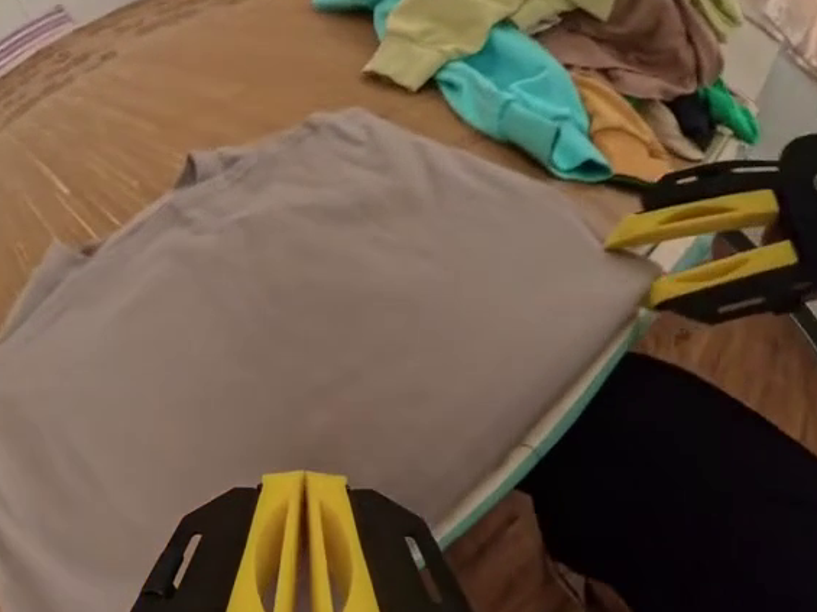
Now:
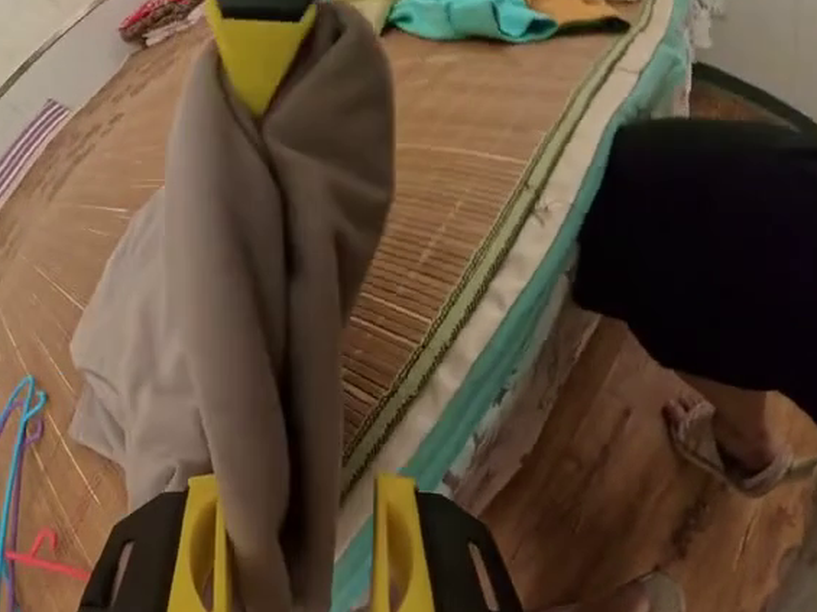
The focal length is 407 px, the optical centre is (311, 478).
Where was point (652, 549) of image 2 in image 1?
out of view
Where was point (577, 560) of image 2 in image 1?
out of view
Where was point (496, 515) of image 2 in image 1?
hidden
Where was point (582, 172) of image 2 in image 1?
[562, 405]
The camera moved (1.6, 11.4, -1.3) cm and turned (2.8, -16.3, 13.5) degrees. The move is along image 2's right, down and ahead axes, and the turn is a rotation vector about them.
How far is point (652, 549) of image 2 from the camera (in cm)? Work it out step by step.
Same point in image 1: out of view, so can't triangulate
Depth ~ 53.8 cm
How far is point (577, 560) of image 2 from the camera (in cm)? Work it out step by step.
Same point in image 1: out of view, so can't triangulate
Depth ~ 59.9 cm
